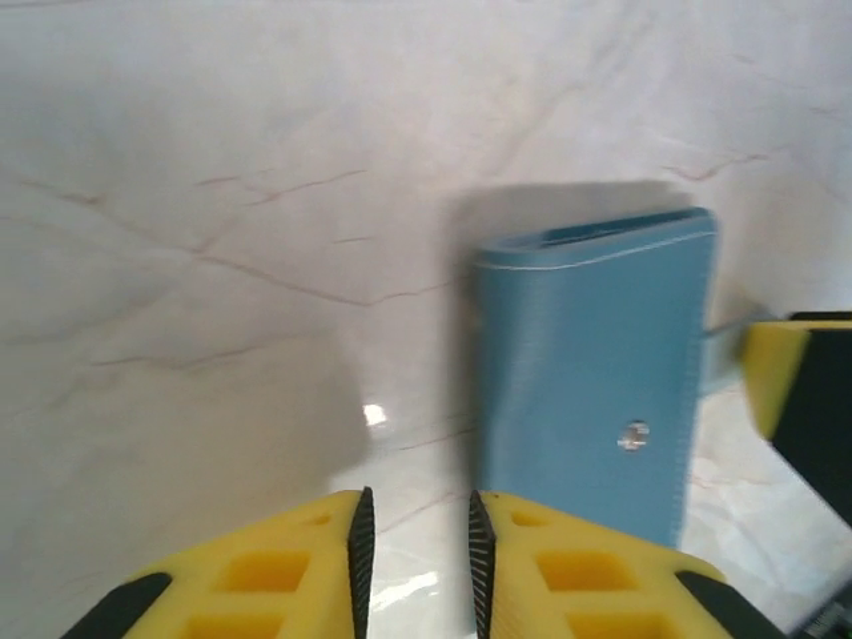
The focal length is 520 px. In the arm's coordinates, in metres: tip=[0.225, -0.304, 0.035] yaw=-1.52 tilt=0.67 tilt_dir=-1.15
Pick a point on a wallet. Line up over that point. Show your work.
Wallet: pixel (593, 306)
Going straight down, the gripper lands at: (374, 481)
Offset right in the image ≈ 0.045 m
Offset up in the image ≈ 0.034 m
Image right, in the arm's axes = (cos(yaw), sin(yaw)) = (cos(-1.52), sin(-1.52)) = (0.051, -0.999)
Image up, in the arm's axes = (-sin(yaw), cos(yaw)) = (0.999, 0.051)
Move = offset right × image right + offset up × image up = 0.045 × (0.051, -0.999) + 0.034 × (0.999, 0.051) = (0.036, -0.043) m
Goal = tip + move = (0.225, -0.304) + (0.036, -0.043) = (0.261, -0.347) m
Length of the move = √(0.036² + (-0.043)²) = 0.056 m
Lined up already (within 0.02 m)? 0.056 ≥ 0.02, so no
